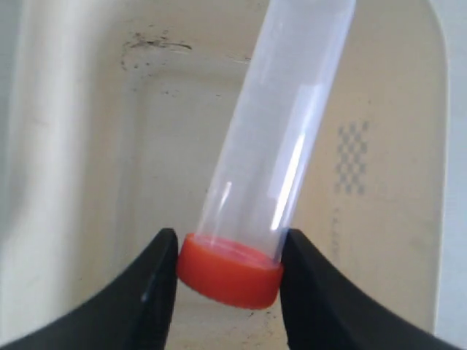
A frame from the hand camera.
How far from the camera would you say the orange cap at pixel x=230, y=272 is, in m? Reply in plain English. Relative to the camera, the orange cap at pixel x=230, y=272 sits at a depth of 0.095 meters.
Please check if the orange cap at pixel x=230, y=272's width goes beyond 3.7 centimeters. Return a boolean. false
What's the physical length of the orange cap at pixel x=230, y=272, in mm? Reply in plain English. The real-world length of the orange cap at pixel x=230, y=272 comes to approximately 30 millimeters.
